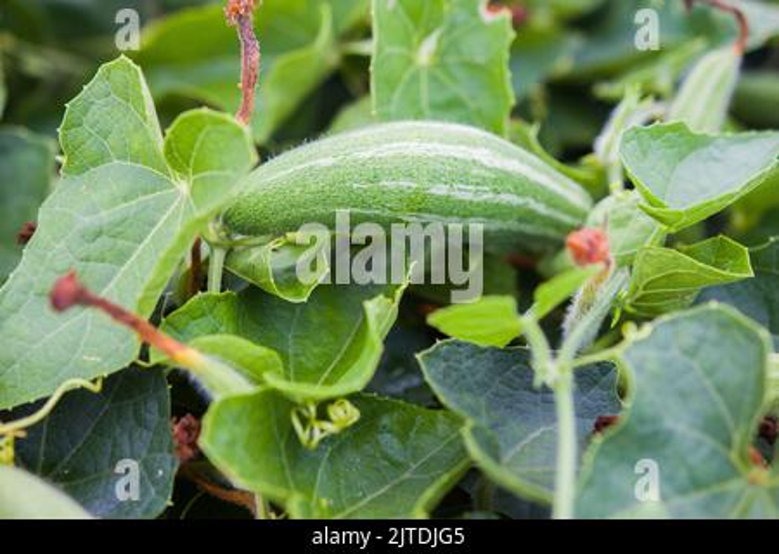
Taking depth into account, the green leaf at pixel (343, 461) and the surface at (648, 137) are eleven centimetres apart.
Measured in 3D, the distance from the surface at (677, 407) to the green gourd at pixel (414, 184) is ten centimetres.
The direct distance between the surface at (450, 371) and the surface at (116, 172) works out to ten centimetres.
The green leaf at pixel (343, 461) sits thirty-seven centimetres from the camera.
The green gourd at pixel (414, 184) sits forty centimetres from the camera.
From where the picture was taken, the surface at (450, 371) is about thirty-seven centimetres away.
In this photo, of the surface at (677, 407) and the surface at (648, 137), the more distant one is the surface at (648, 137).
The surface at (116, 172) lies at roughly thirty-nine centimetres from the camera.
